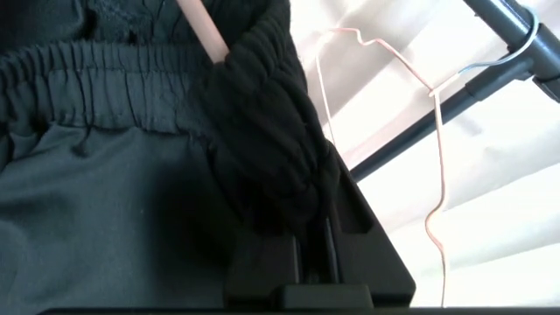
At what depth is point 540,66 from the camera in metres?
0.295

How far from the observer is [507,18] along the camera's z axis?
0.935ft

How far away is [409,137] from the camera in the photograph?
33.6cm

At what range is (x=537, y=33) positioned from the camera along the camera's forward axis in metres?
0.283

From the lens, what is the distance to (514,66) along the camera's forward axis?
0.301 m
